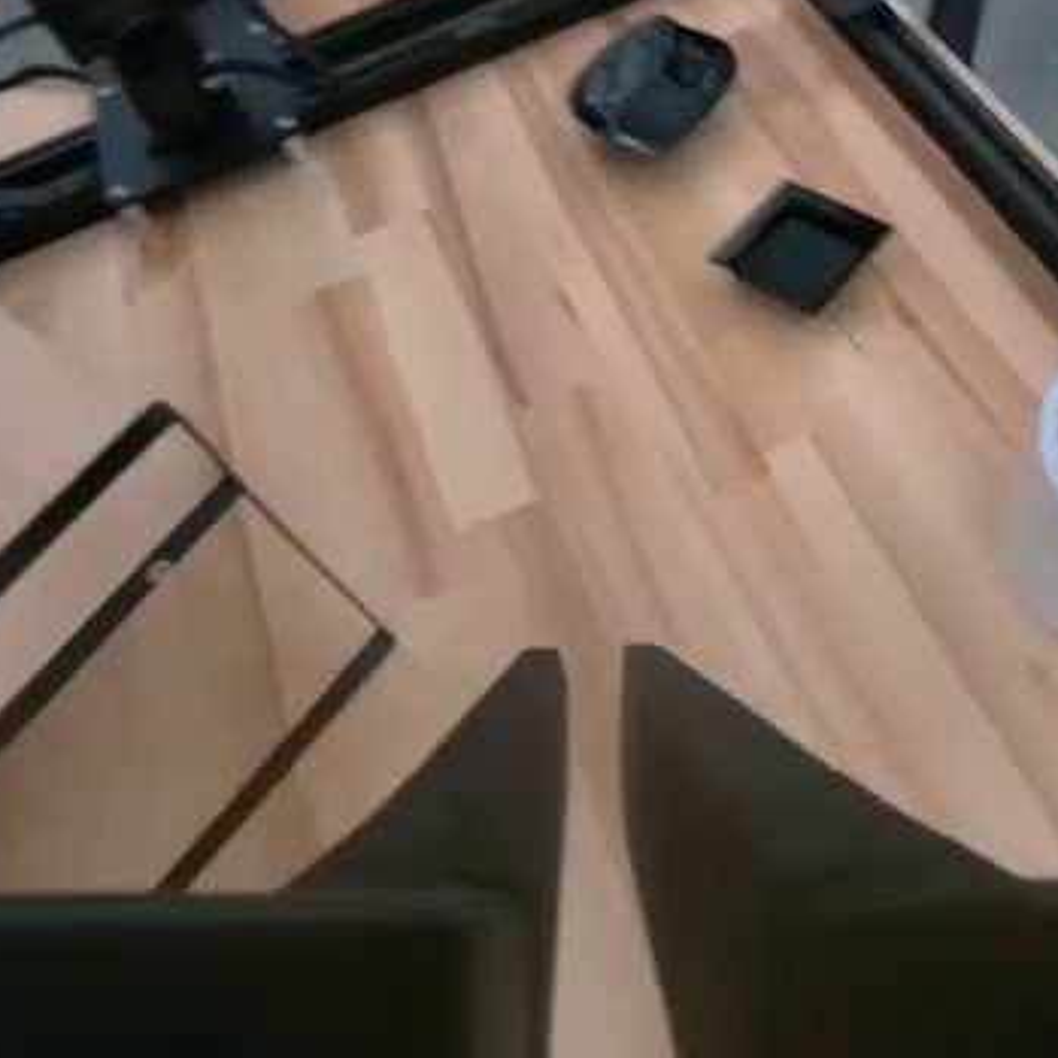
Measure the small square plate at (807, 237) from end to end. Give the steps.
Real size ≈ 5.9 cm
Edges: (758, 290), (836, 200)
Apparent size = √((836 - 758)² + (290 - 200)²) = 119 px
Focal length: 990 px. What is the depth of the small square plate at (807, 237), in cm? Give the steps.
Distance from the camera = focal length × real size / apparent size = 990 × 5.9 / 119 = 49.1 cm
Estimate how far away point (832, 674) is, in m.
0.37
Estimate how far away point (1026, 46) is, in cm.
167.6
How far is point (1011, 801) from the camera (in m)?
0.34
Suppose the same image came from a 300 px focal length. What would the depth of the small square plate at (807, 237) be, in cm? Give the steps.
Distance from the camera = focal length × real size / apparent size = 300 × 5.9 / 119 = 14.9 cm
